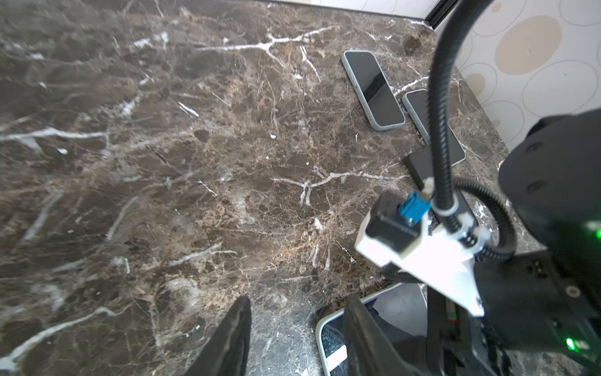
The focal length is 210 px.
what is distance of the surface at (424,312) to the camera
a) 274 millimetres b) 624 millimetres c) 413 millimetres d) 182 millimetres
a
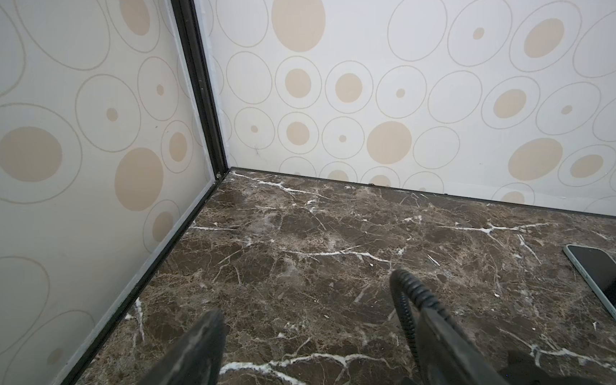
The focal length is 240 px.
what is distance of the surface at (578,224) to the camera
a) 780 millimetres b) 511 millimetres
b
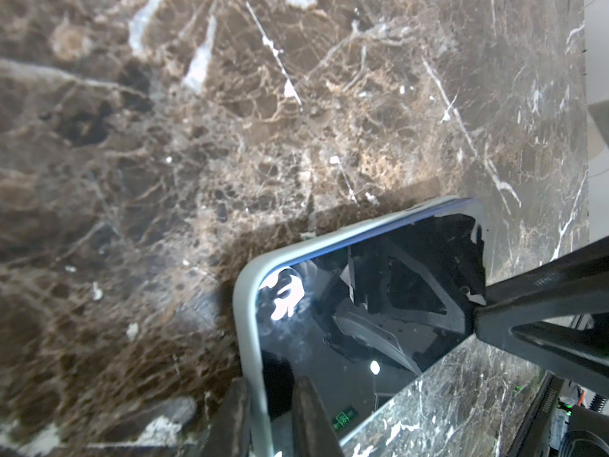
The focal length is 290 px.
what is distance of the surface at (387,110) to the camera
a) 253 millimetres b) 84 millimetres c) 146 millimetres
c
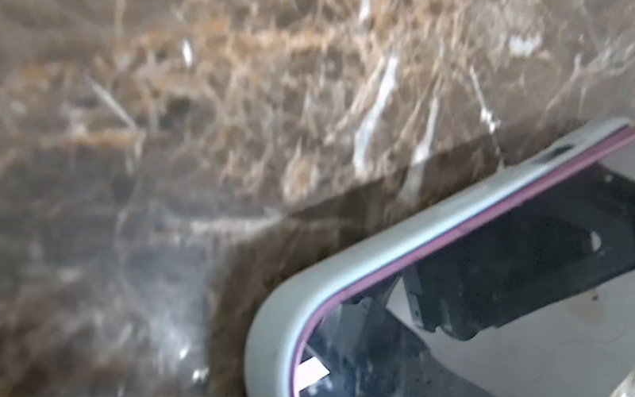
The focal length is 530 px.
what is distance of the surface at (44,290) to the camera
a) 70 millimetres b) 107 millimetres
a
